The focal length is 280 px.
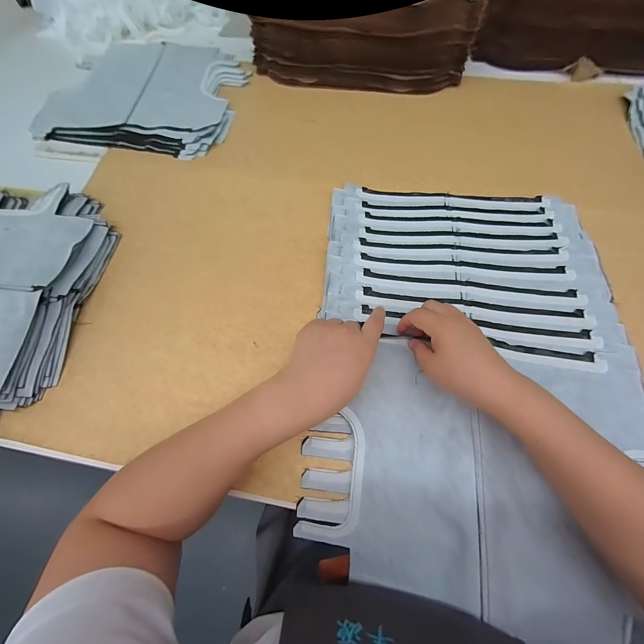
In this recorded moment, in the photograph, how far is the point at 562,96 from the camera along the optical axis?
540 millimetres

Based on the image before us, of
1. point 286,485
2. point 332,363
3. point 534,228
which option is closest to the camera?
point 332,363

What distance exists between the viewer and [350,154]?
1.634 ft

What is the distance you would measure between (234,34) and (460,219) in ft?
2.398

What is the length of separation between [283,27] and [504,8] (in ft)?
1.345

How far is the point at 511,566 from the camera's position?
25.4cm

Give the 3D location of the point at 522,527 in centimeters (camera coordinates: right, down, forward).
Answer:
(19.1, 19.6, 26.6)

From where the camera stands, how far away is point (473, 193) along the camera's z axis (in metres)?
0.456

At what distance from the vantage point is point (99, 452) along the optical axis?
30.8 centimetres

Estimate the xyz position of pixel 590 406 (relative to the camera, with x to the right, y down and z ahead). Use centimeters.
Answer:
(29.4, 9.2, 30.5)

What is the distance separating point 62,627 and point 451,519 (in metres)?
0.294

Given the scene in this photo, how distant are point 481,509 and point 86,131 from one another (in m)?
0.840

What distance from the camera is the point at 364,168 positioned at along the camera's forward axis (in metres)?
0.478

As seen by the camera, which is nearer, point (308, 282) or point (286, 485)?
point (286, 485)

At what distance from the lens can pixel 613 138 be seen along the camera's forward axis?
48.8 cm

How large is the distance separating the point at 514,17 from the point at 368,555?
2.897 ft

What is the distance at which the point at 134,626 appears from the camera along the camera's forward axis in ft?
0.556

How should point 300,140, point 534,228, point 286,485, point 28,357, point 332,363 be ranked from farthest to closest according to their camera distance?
point 300,140 → point 534,228 → point 28,357 → point 286,485 → point 332,363

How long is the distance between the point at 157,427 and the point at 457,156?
0.633 meters

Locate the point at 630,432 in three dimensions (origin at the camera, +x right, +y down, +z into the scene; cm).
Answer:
(32.5, 11.7, 29.4)

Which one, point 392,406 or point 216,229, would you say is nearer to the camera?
point 392,406

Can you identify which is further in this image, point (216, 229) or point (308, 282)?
point (216, 229)

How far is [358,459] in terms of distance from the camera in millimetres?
295
